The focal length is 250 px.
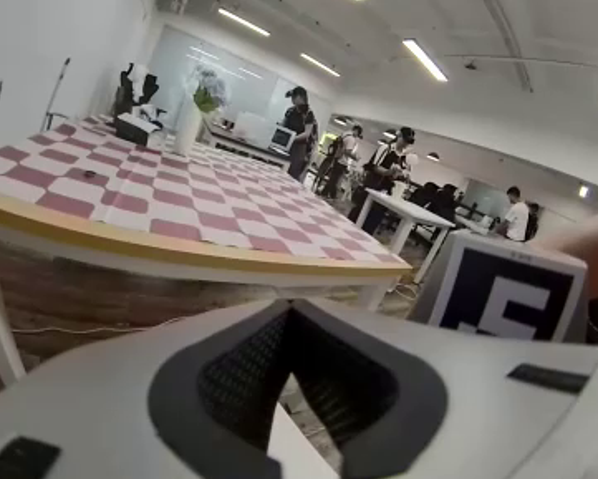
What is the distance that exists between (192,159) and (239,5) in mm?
4878

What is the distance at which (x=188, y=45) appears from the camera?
3.40 m

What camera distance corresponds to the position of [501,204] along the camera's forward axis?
4137 millimetres

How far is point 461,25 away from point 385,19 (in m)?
1.24

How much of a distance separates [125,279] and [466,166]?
5.42m

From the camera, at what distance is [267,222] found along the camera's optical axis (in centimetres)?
56.8

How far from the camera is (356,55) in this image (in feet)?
14.82

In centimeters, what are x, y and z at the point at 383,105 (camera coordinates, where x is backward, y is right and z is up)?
(-450.6, 179.0, 266.3)

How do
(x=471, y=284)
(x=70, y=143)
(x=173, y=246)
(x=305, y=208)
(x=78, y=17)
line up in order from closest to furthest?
(x=471, y=284), (x=173, y=246), (x=70, y=143), (x=305, y=208), (x=78, y=17)

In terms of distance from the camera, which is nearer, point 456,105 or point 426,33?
point 426,33

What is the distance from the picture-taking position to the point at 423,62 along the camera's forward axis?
2880 millimetres

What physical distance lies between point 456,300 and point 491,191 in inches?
219.92

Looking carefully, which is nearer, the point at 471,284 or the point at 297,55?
the point at 471,284

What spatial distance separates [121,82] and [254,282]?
320.1 cm

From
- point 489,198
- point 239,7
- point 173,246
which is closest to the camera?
point 173,246

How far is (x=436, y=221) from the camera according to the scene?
2.18 m

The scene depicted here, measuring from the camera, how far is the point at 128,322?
923mm

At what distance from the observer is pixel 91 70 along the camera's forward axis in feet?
5.33

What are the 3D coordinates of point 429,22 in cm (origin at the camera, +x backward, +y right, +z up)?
(-261.4, 206.3, 307.3)

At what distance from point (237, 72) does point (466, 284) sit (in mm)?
5061

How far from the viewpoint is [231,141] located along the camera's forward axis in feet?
5.69

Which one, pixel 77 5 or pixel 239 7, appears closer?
pixel 77 5

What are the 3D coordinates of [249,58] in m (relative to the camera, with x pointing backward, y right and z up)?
(-3.877, -0.919, 3.408)
